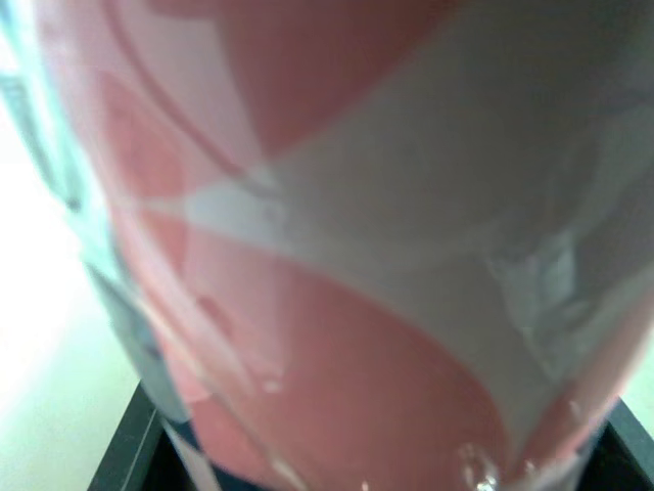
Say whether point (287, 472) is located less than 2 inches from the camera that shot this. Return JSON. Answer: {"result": false}
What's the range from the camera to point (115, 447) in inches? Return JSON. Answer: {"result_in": 2.5}
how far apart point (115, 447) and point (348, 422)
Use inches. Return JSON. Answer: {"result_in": 1.7}
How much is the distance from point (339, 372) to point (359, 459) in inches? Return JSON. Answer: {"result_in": 0.7}
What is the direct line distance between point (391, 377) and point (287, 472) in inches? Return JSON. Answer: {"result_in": 1.2}
